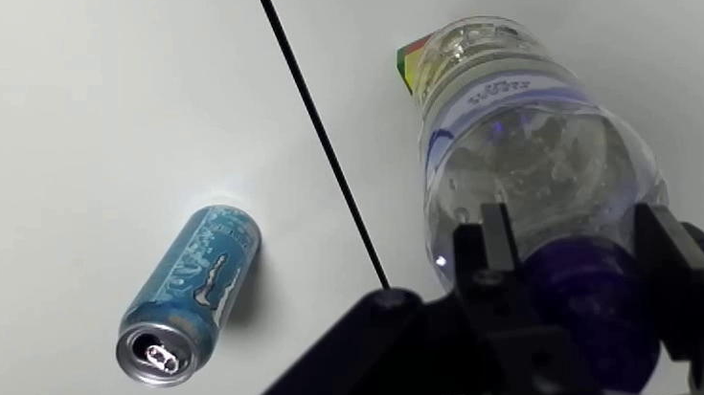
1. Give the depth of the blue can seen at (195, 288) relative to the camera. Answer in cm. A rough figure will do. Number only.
47
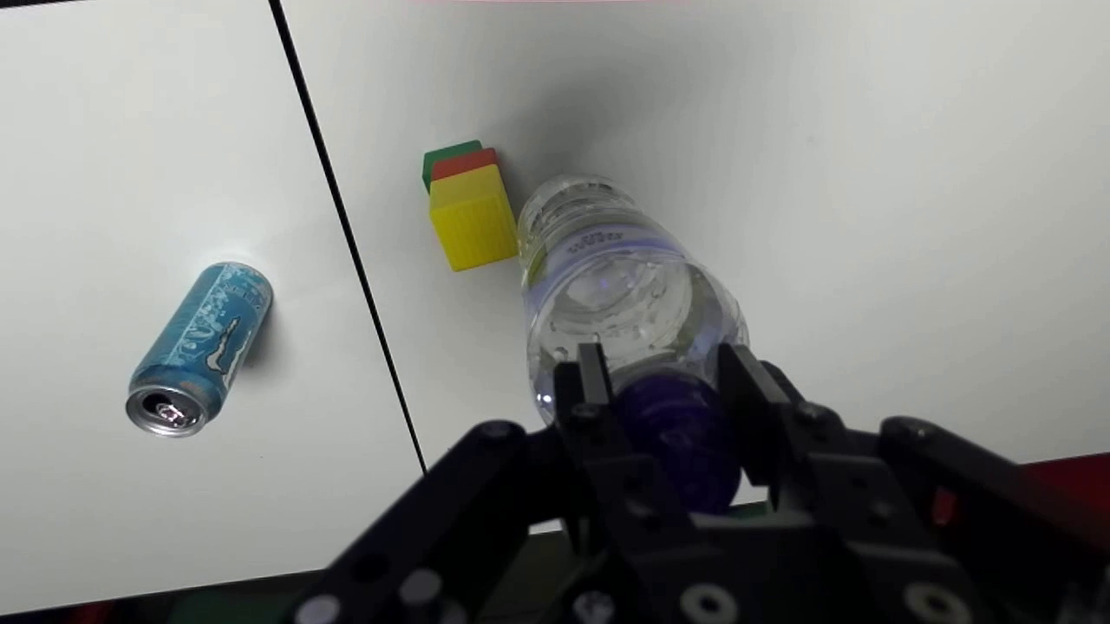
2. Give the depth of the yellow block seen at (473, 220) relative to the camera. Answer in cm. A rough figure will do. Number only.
39
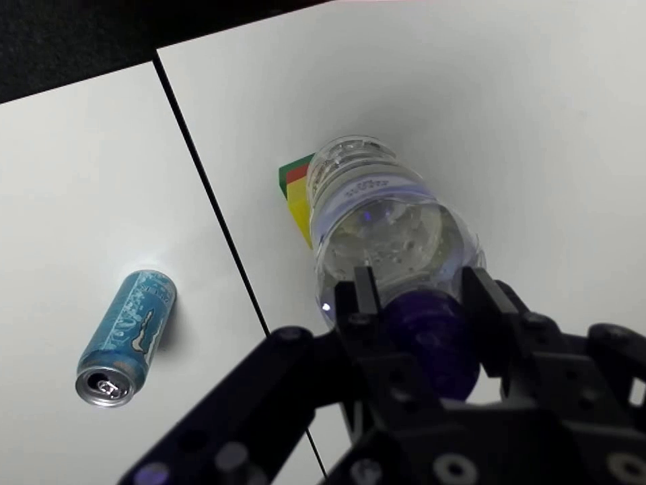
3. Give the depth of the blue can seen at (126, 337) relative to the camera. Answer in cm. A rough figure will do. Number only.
46
